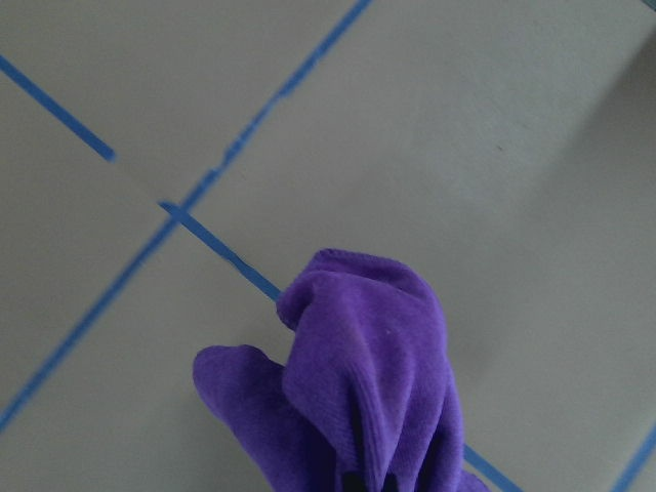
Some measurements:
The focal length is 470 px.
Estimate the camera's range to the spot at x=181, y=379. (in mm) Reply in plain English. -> From where the picture was taken, the spot at x=181, y=379 is about 372 mm away.
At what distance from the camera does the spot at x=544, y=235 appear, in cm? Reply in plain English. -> The z-distance from the camera to the spot at x=544, y=235 is 38.8 cm.
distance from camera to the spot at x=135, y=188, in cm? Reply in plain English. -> Measured from the camera, the spot at x=135, y=188 is 38.9 cm away.
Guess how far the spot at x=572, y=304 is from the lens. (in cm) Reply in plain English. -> In camera coordinates, the spot at x=572, y=304 has a depth of 38.2 cm.
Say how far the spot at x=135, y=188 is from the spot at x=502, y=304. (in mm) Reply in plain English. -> Between the spot at x=135, y=188 and the spot at x=502, y=304, the distance is 313 mm.
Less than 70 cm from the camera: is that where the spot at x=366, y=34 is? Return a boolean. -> true
